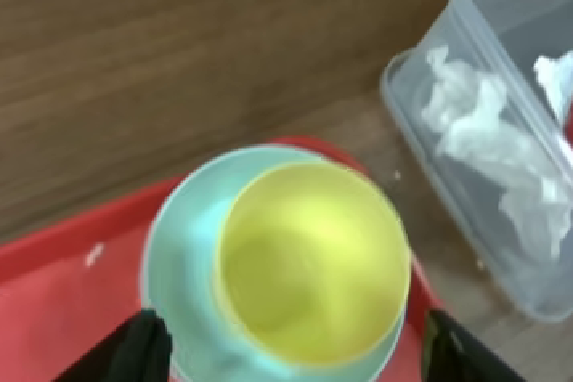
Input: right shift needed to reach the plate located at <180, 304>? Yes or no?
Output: No.
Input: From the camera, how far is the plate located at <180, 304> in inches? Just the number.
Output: 8.6
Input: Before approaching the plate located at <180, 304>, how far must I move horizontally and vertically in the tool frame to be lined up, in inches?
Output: left 1.9 / down 3.2
